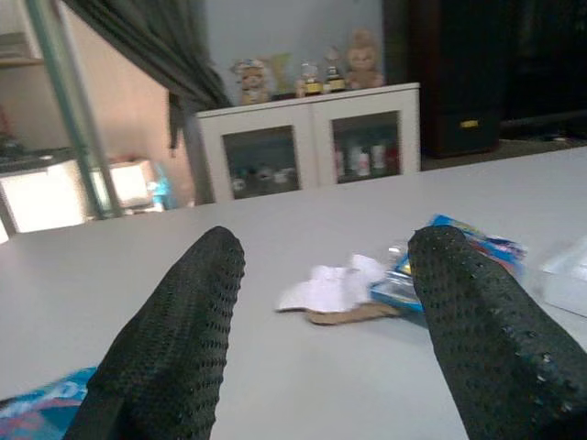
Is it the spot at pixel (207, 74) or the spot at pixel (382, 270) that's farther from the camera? spot at pixel (207, 74)
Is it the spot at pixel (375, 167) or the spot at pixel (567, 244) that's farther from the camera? spot at pixel (375, 167)
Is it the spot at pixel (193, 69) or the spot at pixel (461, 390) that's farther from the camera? spot at pixel (193, 69)
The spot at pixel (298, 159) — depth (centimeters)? 117.3
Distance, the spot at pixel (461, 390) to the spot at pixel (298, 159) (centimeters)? 112.3
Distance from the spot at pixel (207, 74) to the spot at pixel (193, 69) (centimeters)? 5.1
